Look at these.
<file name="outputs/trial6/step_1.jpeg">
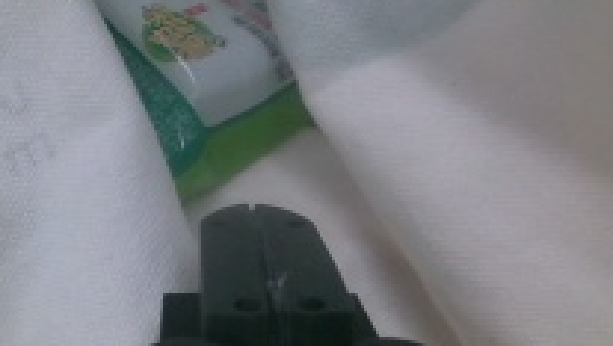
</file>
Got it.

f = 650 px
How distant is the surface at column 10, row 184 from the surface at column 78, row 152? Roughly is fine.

Roughly 1cm.

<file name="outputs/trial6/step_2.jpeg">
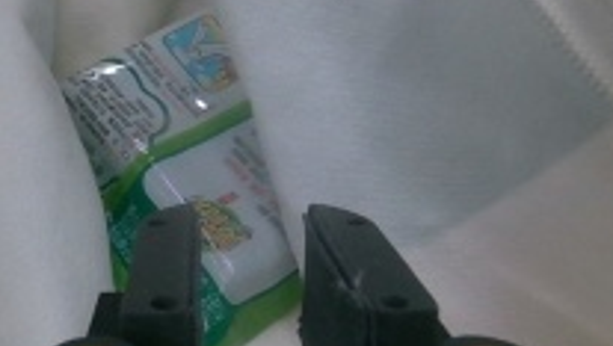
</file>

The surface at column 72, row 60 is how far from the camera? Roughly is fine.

Roughly 22cm.

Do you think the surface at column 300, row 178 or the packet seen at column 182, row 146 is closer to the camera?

The surface at column 300, row 178.

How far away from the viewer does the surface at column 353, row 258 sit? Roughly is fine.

Roughly 9cm.

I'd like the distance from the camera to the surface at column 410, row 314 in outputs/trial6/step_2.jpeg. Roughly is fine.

Roughly 7cm.

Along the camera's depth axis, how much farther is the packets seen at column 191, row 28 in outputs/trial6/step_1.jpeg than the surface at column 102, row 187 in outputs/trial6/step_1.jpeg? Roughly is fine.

Roughly 5cm.

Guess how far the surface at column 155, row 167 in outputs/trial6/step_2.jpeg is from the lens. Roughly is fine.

Roughly 18cm.

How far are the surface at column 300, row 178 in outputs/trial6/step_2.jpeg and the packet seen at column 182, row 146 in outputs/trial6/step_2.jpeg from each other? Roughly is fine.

Roughly 4cm.

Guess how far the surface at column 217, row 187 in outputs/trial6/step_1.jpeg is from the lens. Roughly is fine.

Roughly 14cm.

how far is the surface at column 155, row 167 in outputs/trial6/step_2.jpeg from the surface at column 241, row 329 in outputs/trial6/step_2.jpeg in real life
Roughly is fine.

Roughly 5cm.

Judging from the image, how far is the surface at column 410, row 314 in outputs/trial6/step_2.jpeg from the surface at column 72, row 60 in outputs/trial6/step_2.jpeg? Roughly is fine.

Roughly 18cm.

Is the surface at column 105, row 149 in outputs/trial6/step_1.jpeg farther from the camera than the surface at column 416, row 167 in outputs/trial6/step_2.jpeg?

Nope.

